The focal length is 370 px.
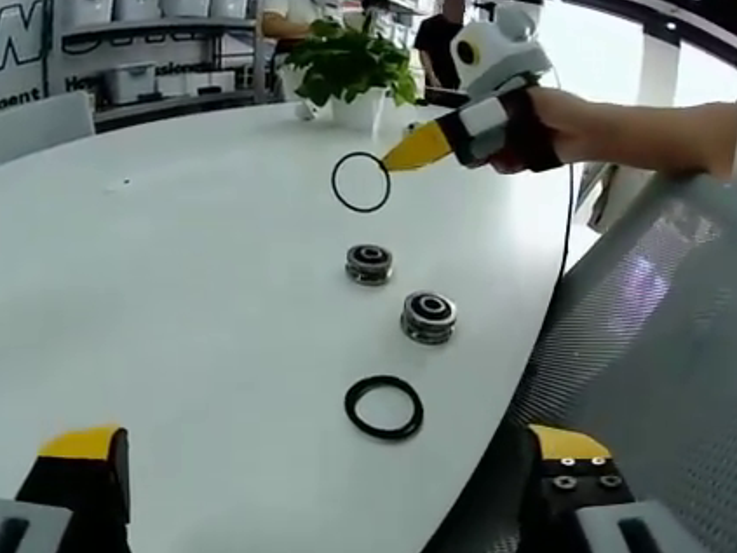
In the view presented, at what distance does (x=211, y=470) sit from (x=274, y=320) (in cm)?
12.7

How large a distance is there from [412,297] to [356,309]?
0.045 metres

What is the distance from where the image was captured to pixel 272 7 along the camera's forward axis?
4.372 feet

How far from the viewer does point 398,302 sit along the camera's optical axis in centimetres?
30.4

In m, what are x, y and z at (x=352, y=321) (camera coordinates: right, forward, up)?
(-0.012, 0.277, -0.034)

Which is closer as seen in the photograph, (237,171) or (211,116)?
(237,171)

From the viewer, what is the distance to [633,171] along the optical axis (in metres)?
0.739

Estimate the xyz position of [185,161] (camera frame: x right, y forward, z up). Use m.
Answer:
(-0.335, 0.596, 0.213)

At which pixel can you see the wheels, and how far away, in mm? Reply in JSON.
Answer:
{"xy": [370, 262], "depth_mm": 319}

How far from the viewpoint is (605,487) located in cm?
6.8

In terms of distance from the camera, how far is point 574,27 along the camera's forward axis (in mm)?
3864

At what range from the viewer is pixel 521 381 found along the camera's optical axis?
25.0 centimetres

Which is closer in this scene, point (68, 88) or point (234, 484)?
point (234, 484)

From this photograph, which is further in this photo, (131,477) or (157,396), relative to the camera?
(157,396)

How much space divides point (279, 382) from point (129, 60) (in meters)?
2.881

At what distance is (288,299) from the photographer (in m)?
0.289

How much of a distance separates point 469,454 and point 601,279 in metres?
0.249

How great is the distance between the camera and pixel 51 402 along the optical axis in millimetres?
158
